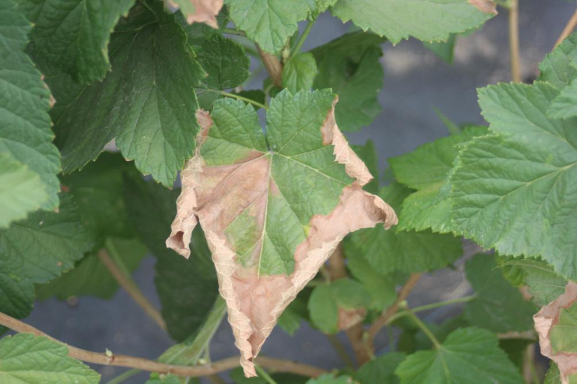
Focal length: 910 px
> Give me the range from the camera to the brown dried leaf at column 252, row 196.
28 cm from the camera.
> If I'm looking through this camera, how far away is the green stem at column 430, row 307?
About 35 cm from the camera.
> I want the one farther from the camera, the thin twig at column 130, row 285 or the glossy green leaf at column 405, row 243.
The thin twig sits farther back.
